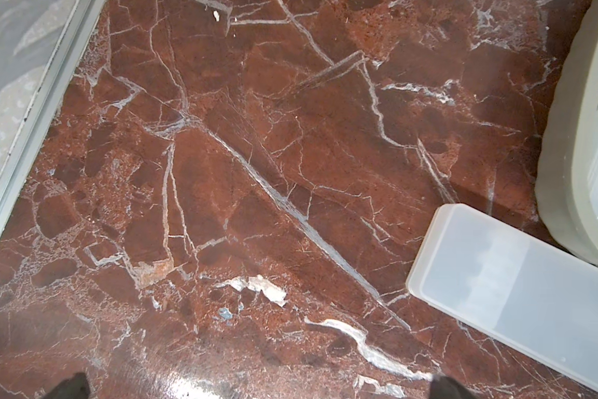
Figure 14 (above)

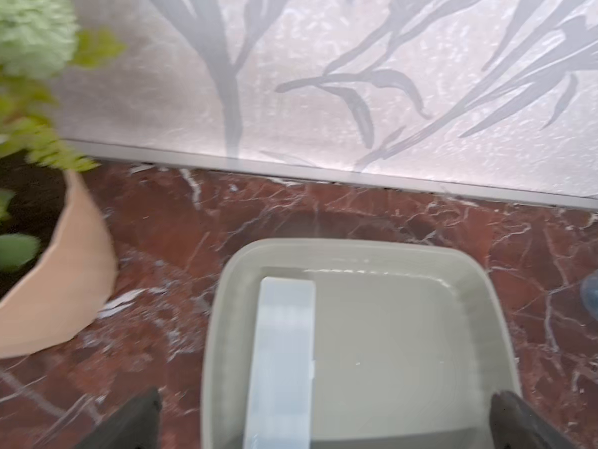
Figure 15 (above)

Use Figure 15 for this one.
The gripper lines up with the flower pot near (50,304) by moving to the left.
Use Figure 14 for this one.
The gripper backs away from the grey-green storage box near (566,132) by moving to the left.
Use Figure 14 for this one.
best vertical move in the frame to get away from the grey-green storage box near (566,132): down
